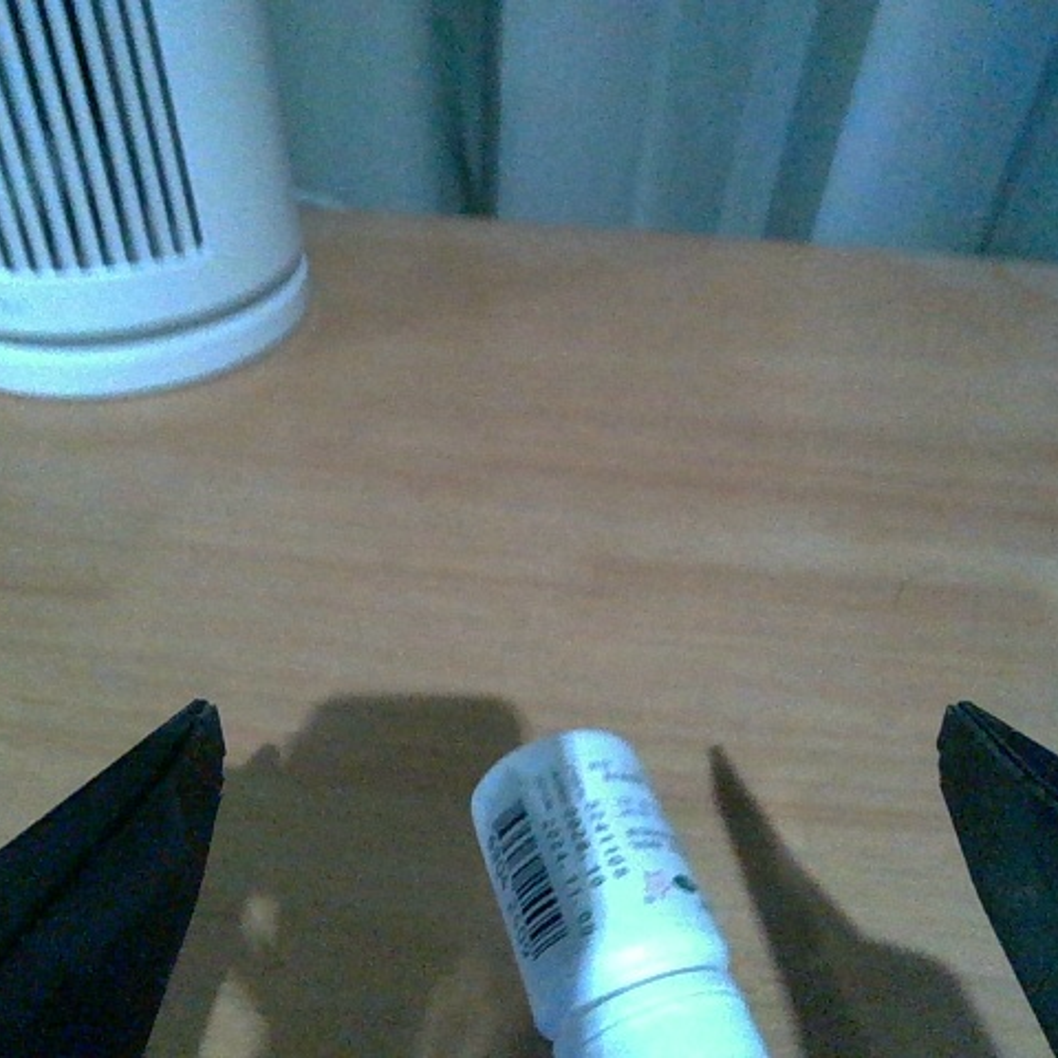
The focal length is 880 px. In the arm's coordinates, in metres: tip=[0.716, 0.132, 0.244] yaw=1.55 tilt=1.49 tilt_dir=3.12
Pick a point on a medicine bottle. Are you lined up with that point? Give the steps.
Medicine bottle: at (594, 898)
Spot straight below the gripper: (561, 895)
Error right in the image ~ 0.004 m
Error up in the image ~ -0.001 m
Image right, in the arm's axes = (cos(yaw), sin(yaw)) = (cos(1.55), sin(1.55)) = (0.021, 1.000)
Image up, in the arm's axes = (-sin(yaw), cos(yaw)) = (-1.000, 0.021)
Move = error right * image right + error up * image up = 0.004 * (0.021, 1.000) + (-0.001) * (-1.000, 0.021) = (0.001, 0.004) m
Goal = tip + move = (0.716, 0.132) + (0.001, 0.004) = (0.717, 0.136) m
Length of the move = sqrt(0.001**2 + 0.004**2) = 0.004 m
Lined up (within 0.02 m)? 0.004 < 0.02, so yes
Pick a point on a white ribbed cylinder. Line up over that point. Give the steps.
White ribbed cylinder: at (71, 177)
Spot straight below the gripper: (561, 895)
Error right in the image ~ -0.121 m
Error up in the image ~ 0.168 m
Image right, in the arm's axes = (cos(yaw), sin(yaw)) = (cos(1.55), sin(1.55)) = (0.021, 1.000)
Image up, in the arm's axes = (-sin(yaw), cos(yaw)) = (-1.000, 0.021)
Move = error right * image right + error up * image up = -0.121 * (0.021, 1.000) + 0.168 * (-1.000, 0.021) = (-0.171, -0.117) m
Goal = tip + move = (0.716, 0.132) + (-0.171, -0.117) = (0.545, 0.015) m
Length of the move = sqrt((-0.171)**2 + (-0.117)**2) = 0.207 m
Lined up to begin with (within 0.02 m)? 0.207 >= 0.02, so no
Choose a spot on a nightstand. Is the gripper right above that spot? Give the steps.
Nightstand: at (724, 441)
Spot straight below the gripper: (561, 895)
Error right in the image ~ 0.054 m
Error up in the image ~ 0.154 m
Image right, in the arm's axes = (cos(yaw), sin(yaw)) = (cos(1.55), sin(1.55)) = (0.021, 1.000)
Image up, in the arm's axes = (-sin(yaw), cos(yaw)) = (-1.000, 0.021)
Move = error right * image right + error up * image up = 0.054 * (0.021, 1.000) + 0.154 * (-1.000, 0.021) = (-0.153, 0.057) m
Goal = tip + move = (0.716, 0.132) + (-0.153, 0.057) = (0.563, 0.189) m
Length of the move = sqrt((-0.153)**2 + 0.057**2) = 0.163 m
Lined up (within 0.02 m)? 0.163 >= 0.02, so no
